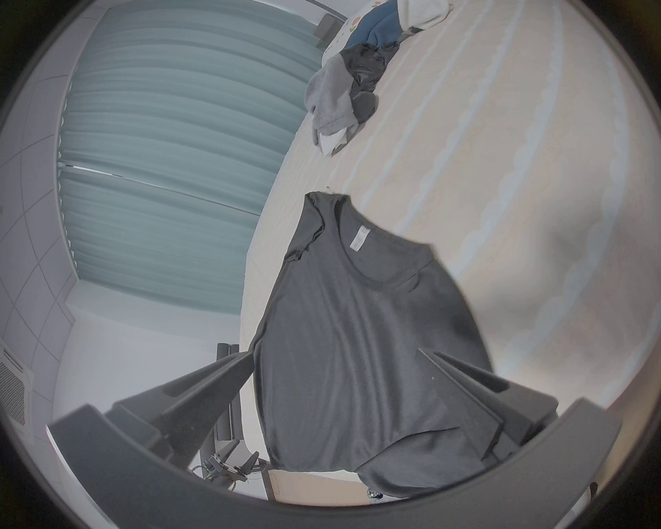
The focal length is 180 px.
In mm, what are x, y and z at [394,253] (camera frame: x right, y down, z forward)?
(67, -11, 180)

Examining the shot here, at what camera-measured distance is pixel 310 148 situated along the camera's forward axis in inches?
22.11

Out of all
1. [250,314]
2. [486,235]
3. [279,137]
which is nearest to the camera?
[486,235]

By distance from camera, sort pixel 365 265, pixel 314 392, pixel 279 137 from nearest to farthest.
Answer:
pixel 365 265 < pixel 314 392 < pixel 279 137

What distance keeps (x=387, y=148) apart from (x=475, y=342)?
0.829 feet

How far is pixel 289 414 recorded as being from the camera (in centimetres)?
28.8

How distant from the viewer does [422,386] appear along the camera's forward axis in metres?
0.12

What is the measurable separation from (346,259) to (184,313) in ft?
9.04

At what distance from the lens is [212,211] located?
141.9 cm

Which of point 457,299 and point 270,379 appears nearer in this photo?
point 457,299

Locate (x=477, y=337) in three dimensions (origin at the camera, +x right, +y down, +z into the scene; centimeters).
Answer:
(10.2, 5.0, 9.6)

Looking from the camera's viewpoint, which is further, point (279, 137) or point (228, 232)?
point (228, 232)

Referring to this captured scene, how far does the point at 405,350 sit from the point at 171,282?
2568 mm

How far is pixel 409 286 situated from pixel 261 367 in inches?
20.84

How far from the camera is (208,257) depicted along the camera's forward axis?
5.584 feet

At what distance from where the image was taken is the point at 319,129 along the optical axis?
1.013 feet

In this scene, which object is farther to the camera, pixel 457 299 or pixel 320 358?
pixel 320 358

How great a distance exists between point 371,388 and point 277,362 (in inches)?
11.83

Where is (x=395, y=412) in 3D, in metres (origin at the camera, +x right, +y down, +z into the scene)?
(0.059, 0.133, 0.126)

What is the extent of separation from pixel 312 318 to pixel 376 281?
0.14m

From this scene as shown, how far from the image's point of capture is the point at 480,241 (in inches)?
4.31

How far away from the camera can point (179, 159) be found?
1.03m

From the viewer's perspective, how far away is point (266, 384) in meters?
0.43
